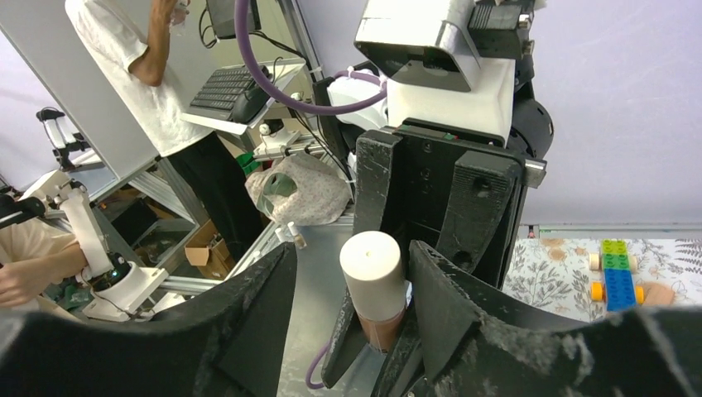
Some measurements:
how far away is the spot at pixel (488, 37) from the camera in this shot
12.5 centimetres
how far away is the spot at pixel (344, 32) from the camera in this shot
65.9 centimetres
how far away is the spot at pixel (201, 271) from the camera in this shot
220.4 centimetres
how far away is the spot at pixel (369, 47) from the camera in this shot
14.1 centimetres
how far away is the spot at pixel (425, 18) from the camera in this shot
12.3 centimetres
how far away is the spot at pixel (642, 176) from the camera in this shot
63.1 centimetres
